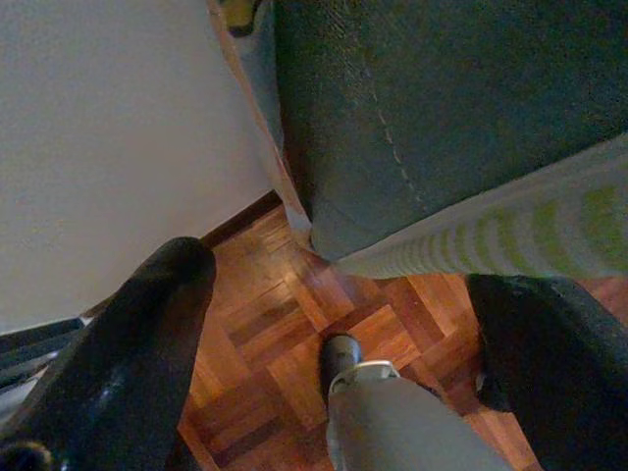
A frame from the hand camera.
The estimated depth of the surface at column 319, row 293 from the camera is 0.65 meters.
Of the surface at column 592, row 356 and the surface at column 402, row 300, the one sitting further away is the surface at column 402, row 300.
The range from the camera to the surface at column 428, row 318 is 0.65 meters.
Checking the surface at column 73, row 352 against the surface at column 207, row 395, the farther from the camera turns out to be the surface at column 207, row 395.
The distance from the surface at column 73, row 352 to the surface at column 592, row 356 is 0.08 meters.
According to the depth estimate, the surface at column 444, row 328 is 0.65 meters from the camera.
